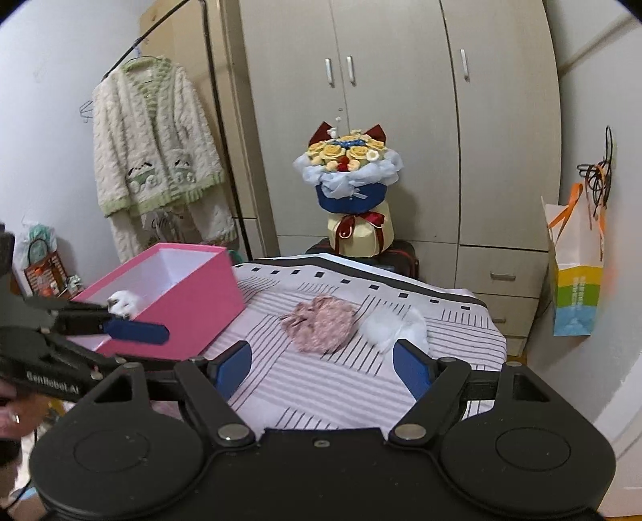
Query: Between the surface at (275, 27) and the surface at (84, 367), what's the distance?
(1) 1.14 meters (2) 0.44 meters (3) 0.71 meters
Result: (1) 1.14 meters
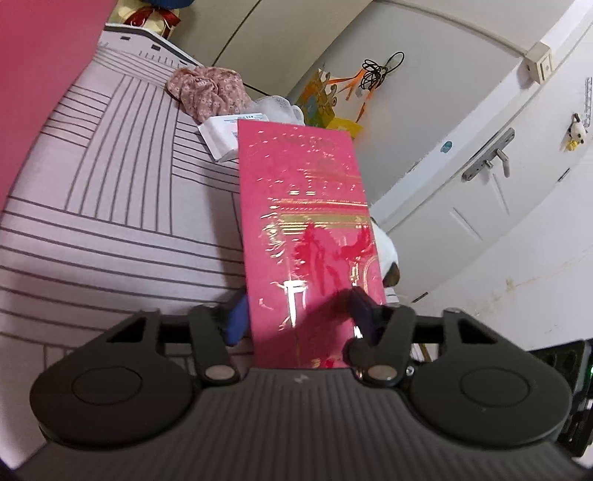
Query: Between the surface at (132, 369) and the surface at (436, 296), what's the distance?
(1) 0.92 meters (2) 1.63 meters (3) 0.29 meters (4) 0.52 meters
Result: (2) 1.63 meters
